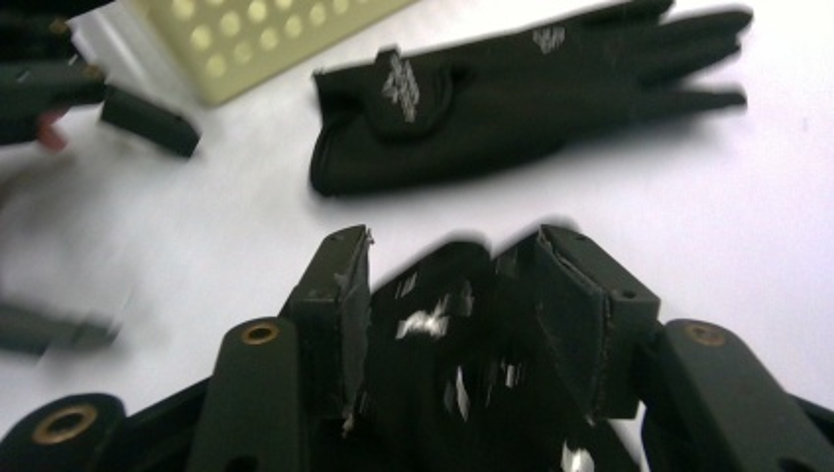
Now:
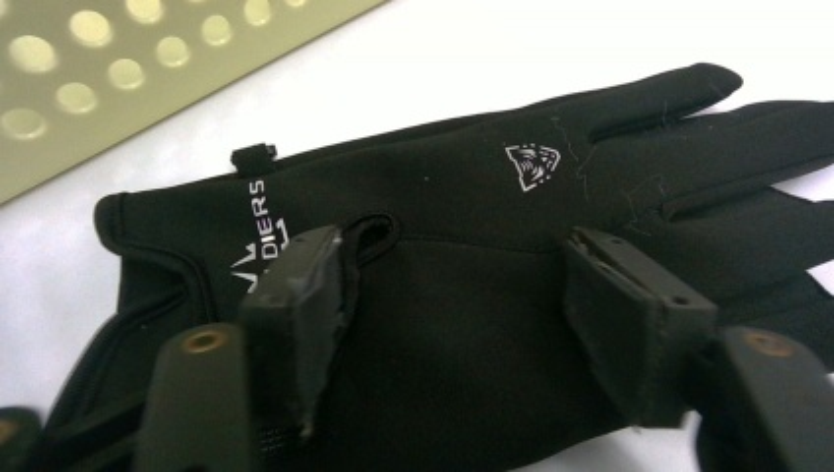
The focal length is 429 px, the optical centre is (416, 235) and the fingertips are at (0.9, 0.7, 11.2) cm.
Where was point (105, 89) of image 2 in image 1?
[306, 22]
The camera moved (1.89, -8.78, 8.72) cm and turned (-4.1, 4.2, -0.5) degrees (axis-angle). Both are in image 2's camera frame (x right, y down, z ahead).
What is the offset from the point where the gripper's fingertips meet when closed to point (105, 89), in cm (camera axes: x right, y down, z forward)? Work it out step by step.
Same point in image 1: (306, 22)
Lens distortion: small
With the camera's turn undone = (306, 22) rotated by (4.1, -4.2, 0.5) degrees = (269, -24)
Shift in x = 269 - 105 = 164 px
Pixels from centre = 269 - 416 = -147 px
Depth = (focal length * move right - pixels from centre * move ahead) / shift = (429 * 1.89 - (-147) * 8.72) / 164 = (810.81 - (-1281.84)) / 164 = 2092.65 / 164 = 12.8 cm
Right of the camera = (x - centre x) * depth / focal length = (105 - 416) * 12.8 / 429 = -9.3 cm
Down from the camera = (y - centre y) * depth / focal length = (89 - 235) * 12.8 / 429 = -4.4 cm
Offset = (right, down, depth) - fingertips = (-9.3, -4.4, 12.8) - (0.9, 0.7, 11.2) = (-10.2, -5.1, 1.6) cm
Between the fingers? no
